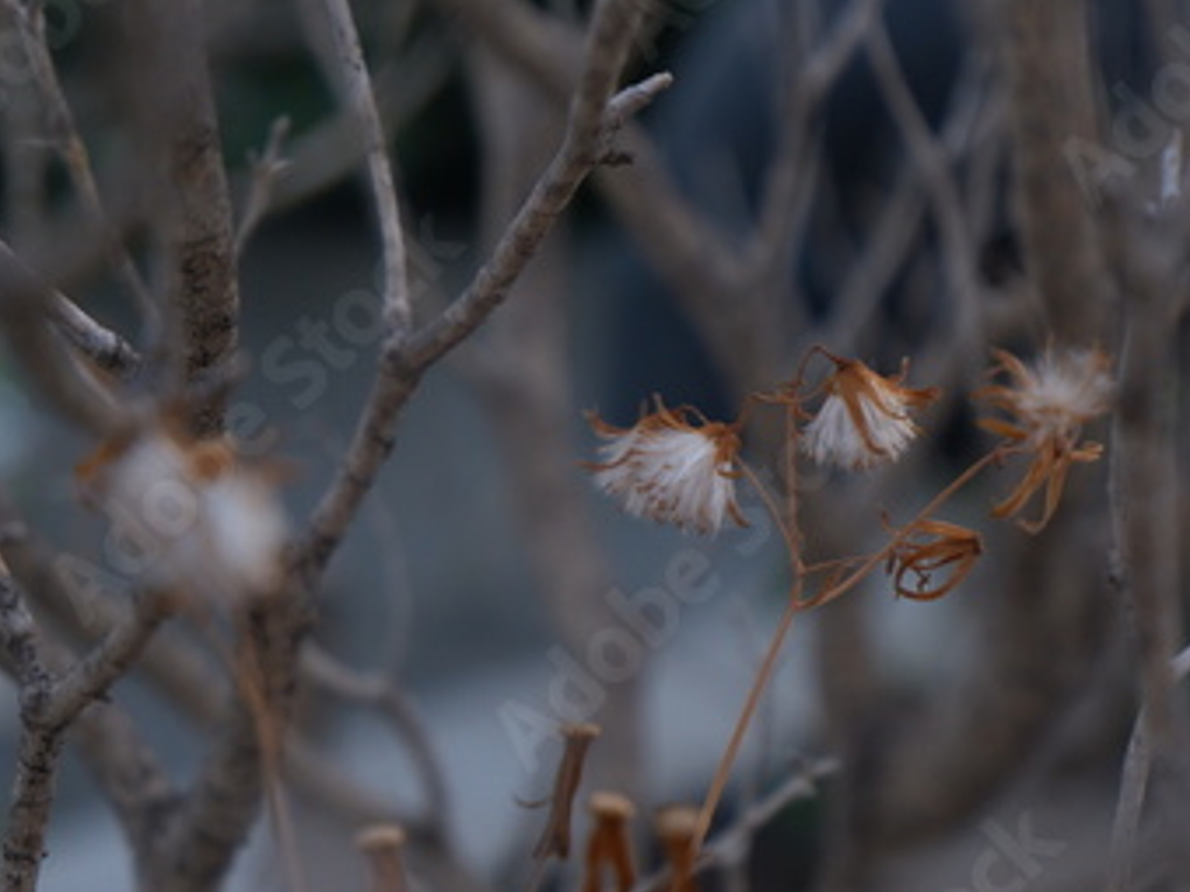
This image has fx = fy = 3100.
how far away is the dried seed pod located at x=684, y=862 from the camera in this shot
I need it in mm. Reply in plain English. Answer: The dried seed pod located at x=684, y=862 lies at roughly 280 mm from the camera.
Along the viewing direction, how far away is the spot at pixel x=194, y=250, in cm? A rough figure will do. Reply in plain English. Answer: The range from the camera to the spot at pixel x=194, y=250 is 25 cm.
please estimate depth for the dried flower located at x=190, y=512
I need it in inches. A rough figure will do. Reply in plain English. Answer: The estimated depth of the dried flower located at x=190, y=512 from the camera is 10 in.
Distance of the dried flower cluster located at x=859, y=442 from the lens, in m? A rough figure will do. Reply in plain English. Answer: In this image, the depth of the dried flower cluster located at x=859, y=442 is roughly 0.27 m.
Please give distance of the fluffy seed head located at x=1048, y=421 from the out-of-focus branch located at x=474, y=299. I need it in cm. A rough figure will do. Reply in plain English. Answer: A string stretched from the fluffy seed head located at x=1048, y=421 to the out-of-focus branch located at x=474, y=299 would measure 5 cm.
